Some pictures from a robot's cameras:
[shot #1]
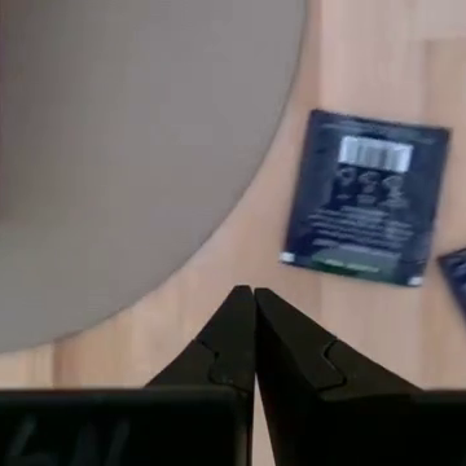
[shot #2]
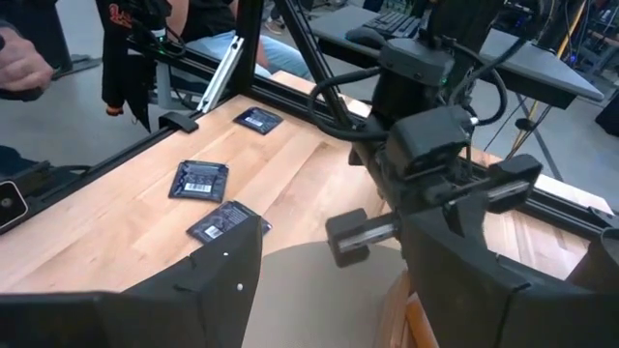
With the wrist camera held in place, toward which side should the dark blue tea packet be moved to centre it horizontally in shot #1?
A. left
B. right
A

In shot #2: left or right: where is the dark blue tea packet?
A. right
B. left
B

